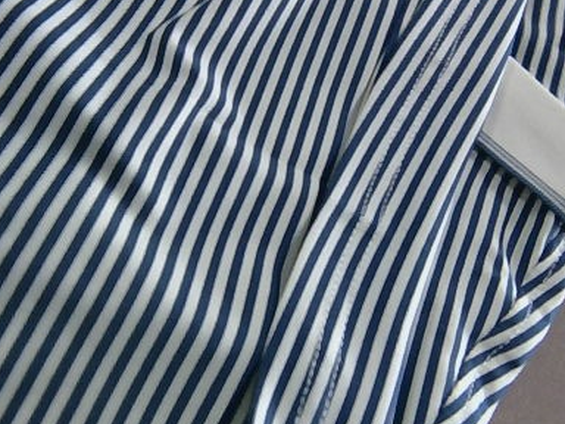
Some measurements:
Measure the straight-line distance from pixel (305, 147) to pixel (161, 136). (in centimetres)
5.1 cm
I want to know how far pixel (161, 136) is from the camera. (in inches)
8.2 in
